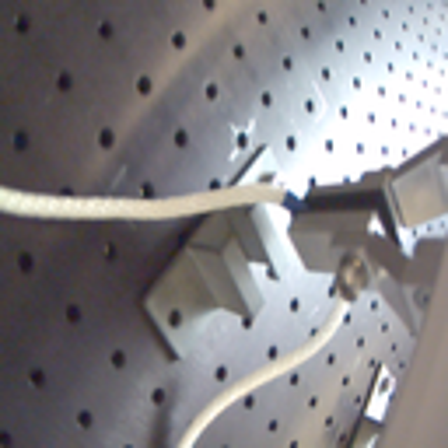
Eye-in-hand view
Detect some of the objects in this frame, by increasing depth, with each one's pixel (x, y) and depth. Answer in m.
- white braided rope: [29, 204]; 0.117 m
- gray metal bracket: [211, 274]; 0.159 m

